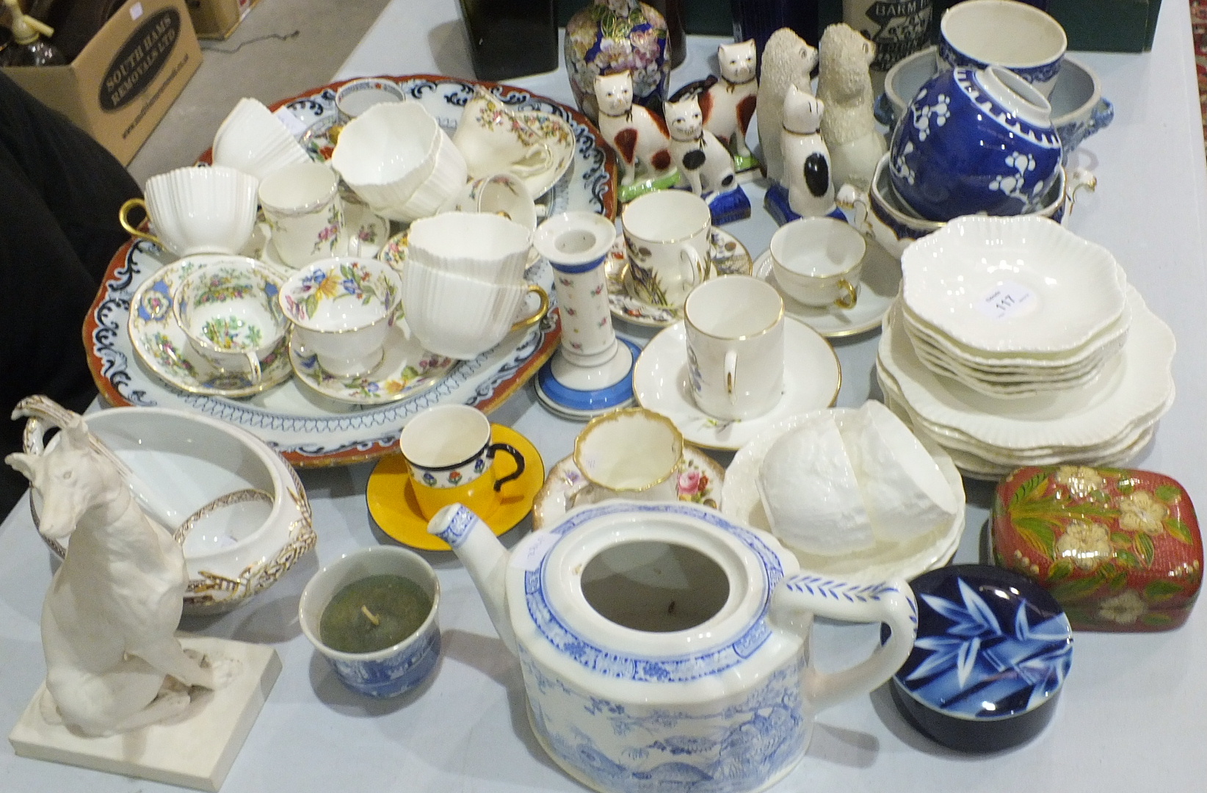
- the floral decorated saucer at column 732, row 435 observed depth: 91 centimeters.
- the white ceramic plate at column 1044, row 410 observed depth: 85 centimeters.
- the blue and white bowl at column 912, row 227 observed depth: 93 centimeters.
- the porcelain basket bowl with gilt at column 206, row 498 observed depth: 90 centimeters.
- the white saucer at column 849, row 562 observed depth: 81 centimeters.
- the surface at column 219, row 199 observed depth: 101 centimeters.
